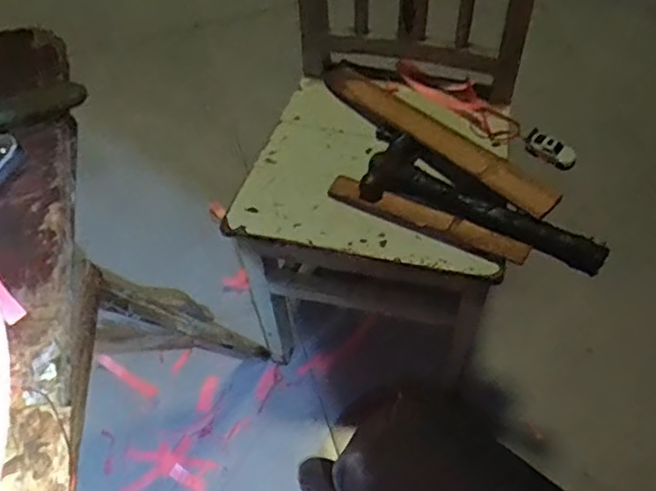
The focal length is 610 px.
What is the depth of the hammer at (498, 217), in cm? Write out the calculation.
Edge pixels: (368, 169), (609, 249)
True span across the view ≈ 29.8 cm
Apparent span = √((609 − 368)² + (249 − 169)²) = 254 px
Depth = focal length × true span ÷ apparent span = 610 × 29.8 ÷ 254 = 71.6 cm
